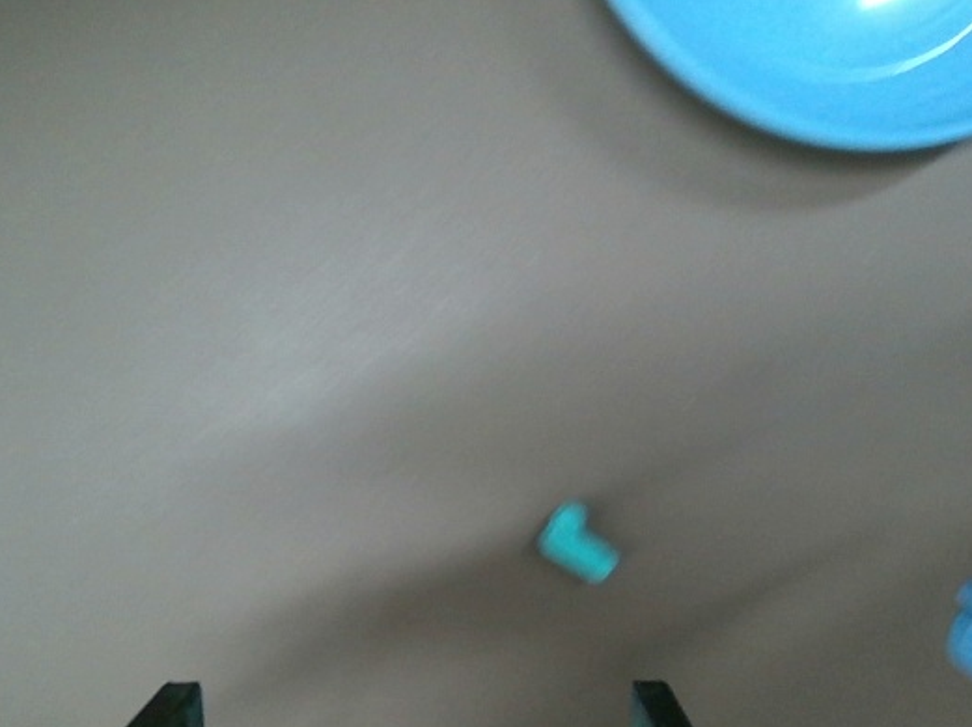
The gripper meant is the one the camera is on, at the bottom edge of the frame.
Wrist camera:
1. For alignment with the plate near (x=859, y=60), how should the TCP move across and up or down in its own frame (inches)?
Shift 5.5 in to the right and 6.9 in up.
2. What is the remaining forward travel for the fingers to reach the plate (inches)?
3.4 in along the approach axis.
